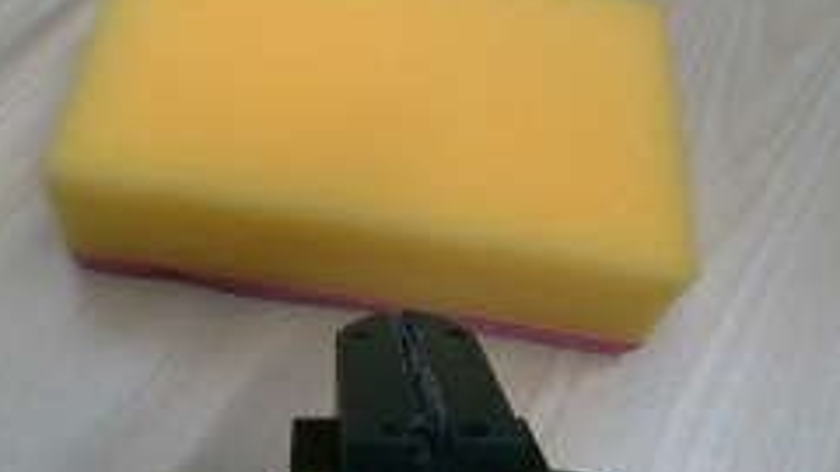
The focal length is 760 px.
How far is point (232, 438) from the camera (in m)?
0.136
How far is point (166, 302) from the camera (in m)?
0.146
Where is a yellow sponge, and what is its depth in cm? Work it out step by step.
Position in the image: (372, 124)
Edge pixels: (77, 77), (682, 174)
Size in the image = √((682 - 77)² + (174 - 77)²) = 613 px
Real size ≈ 10.9 cm
Distance from the camera = focal length · real size / size in the image = 760 · 10.9 / 613 = 13.5 cm
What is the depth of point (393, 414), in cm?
8.2
